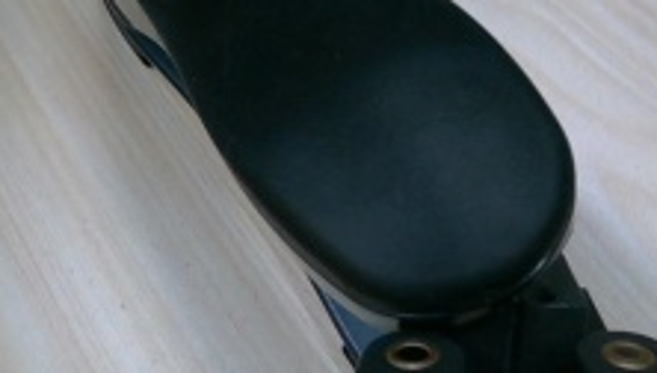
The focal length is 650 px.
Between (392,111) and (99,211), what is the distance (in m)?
0.166

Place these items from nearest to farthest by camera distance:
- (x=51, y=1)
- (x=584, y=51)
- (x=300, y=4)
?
1. (x=300, y=4)
2. (x=584, y=51)
3. (x=51, y=1)

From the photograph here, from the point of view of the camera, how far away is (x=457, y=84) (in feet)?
0.298

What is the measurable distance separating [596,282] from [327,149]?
0.417 feet

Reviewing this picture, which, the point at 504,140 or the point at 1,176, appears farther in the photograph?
the point at 1,176

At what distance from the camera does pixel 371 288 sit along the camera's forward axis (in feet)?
0.270

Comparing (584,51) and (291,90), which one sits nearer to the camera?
(291,90)

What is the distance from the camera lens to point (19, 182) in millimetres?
244

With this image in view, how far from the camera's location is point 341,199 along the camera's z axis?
0.087 m

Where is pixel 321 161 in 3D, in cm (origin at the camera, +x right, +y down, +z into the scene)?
(-0.1, -0.3, 9.0)

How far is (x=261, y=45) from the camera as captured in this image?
0.106 meters

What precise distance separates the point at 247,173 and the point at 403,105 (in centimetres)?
2.4

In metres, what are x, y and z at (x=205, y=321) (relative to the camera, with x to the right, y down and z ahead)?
(-0.037, 0.042, 0.207)

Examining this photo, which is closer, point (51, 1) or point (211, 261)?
point (211, 261)

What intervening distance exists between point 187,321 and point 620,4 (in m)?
0.183

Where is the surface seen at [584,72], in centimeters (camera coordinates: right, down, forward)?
(8.8, -3.9, 21.2)

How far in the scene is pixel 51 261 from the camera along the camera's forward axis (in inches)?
8.96

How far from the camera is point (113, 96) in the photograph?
25.0 centimetres

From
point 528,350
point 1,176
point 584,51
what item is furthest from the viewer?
point 1,176

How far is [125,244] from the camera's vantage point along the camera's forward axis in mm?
224

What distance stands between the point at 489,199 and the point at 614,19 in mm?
169

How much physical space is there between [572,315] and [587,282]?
4.61 inches

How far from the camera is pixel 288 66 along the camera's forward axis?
10.0 centimetres
